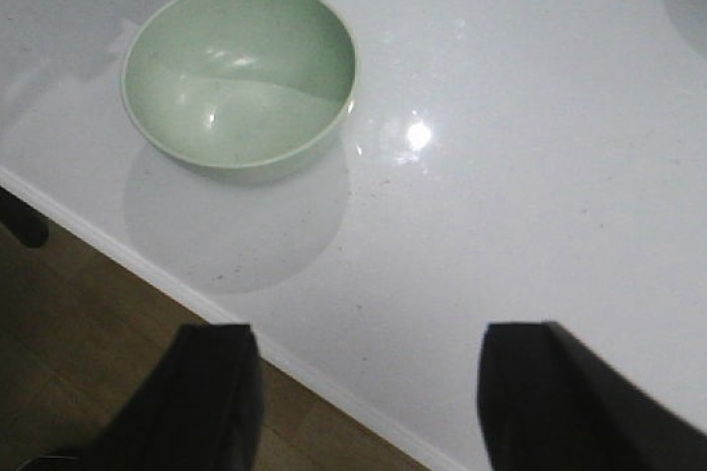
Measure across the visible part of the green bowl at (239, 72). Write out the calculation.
Physical size ≈ 13.1 cm
Opposite edges: (122, 75), (354, 75)
Apparent size = 354 − 122 = 232 px
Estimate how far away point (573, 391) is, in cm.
9.1
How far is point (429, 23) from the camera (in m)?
0.463
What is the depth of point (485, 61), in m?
0.447
